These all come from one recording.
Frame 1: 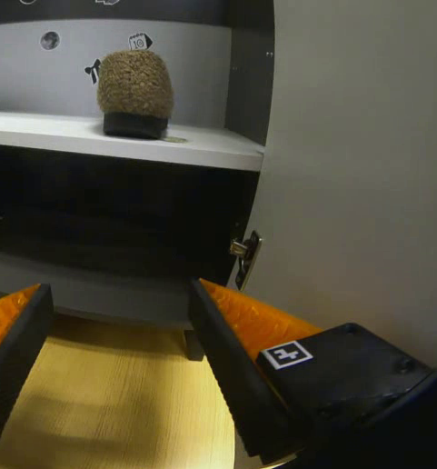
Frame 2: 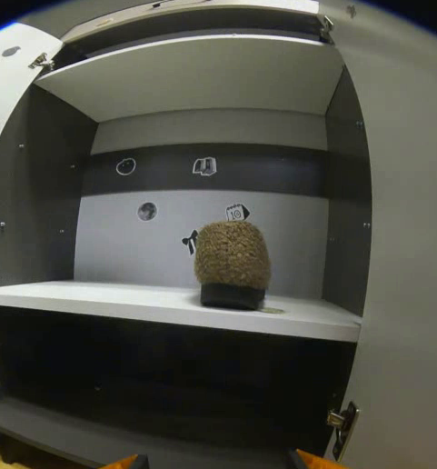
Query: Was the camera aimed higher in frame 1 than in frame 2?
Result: no
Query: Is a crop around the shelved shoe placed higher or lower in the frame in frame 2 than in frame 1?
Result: lower
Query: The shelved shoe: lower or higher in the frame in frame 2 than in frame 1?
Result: lower
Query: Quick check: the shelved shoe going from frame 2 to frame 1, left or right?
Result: left
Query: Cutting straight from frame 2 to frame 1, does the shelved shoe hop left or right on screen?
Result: left
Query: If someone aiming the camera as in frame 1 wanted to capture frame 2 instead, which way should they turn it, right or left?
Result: left
